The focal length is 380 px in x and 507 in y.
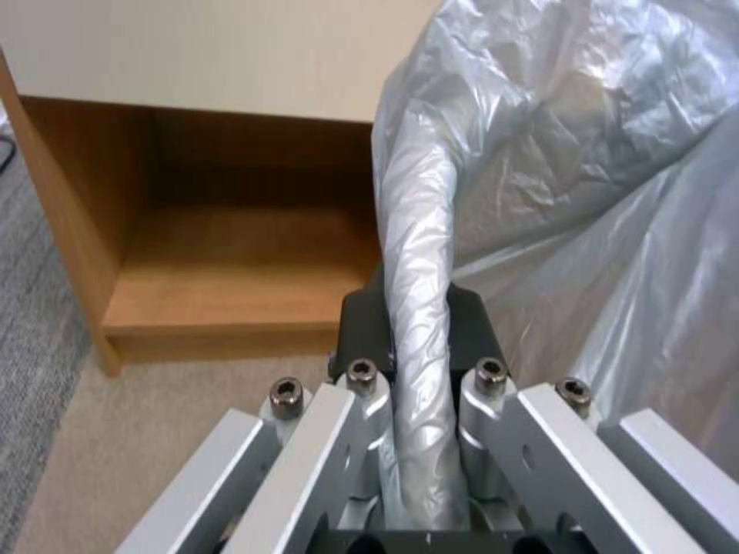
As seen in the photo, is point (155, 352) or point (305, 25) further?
point (155, 352)

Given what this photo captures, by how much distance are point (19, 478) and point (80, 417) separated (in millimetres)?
63

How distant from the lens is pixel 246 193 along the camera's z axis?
2.012 ft

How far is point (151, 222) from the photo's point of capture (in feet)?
1.758

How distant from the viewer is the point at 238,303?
47.4 cm

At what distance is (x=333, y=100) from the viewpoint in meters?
0.337

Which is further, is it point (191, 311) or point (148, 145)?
point (148, 145)

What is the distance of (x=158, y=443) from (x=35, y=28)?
0.318 meters

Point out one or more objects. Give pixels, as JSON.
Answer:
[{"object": "bag", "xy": [586, 176]}]

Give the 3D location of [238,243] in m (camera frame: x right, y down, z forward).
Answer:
(-0.187, -0.034, 0.538)

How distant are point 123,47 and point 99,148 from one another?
0.176 m

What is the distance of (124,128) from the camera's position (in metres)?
0.487

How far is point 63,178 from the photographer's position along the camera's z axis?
35.4 cm

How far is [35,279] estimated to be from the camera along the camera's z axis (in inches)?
21.08

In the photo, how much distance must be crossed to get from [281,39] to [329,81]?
4.6 centimetres

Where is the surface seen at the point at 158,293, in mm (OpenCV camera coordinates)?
(-260, 17, 464)

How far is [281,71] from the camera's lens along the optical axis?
31.8 centimetres

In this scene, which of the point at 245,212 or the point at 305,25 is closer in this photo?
the point at 305,25
